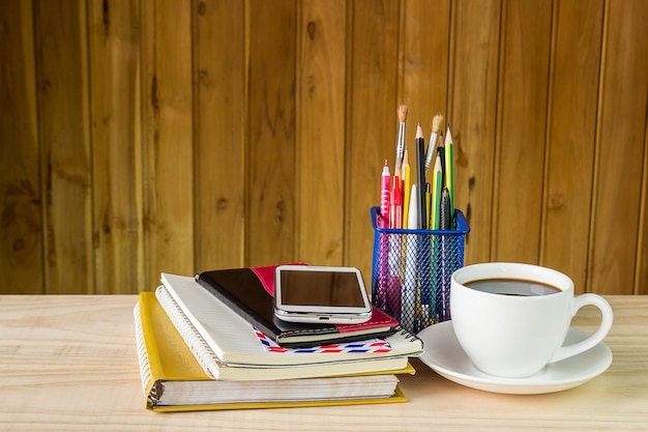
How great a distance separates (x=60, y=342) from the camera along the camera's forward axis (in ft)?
2.95

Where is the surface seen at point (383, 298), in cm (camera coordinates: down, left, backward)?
(9, -7, -94)

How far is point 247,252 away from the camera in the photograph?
1981 mm

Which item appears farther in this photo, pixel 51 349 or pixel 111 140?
pixel 111 140

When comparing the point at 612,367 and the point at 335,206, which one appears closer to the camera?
the point at 612,367

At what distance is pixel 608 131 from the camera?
2004 millimetres

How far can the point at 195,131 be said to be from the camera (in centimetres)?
193

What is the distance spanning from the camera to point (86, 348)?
89cm

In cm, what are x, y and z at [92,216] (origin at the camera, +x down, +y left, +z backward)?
(0, 55, -194)

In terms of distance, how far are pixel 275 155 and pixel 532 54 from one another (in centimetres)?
66

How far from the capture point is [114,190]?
194 cm

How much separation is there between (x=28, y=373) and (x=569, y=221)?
1.53m

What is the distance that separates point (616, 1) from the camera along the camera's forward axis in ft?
6.42

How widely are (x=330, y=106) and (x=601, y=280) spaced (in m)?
0.81

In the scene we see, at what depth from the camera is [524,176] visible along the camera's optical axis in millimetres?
2004

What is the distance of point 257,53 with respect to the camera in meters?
1.92

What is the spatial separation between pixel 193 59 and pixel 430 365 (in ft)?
4.21

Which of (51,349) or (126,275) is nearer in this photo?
(51,349)

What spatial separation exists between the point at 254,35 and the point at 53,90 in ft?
1.56

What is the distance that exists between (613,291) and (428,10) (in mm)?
844

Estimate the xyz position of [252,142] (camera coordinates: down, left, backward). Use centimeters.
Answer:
(-17, 17, -195)
